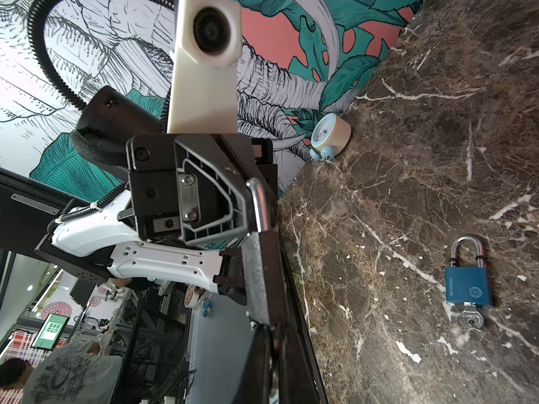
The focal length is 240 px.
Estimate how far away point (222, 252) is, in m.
0.453
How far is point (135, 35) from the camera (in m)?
0.507
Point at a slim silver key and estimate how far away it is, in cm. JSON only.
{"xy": [472, 319], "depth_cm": 23.8}
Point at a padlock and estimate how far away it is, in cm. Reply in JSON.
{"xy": [467, 283], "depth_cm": 24.7}
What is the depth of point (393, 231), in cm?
35.8
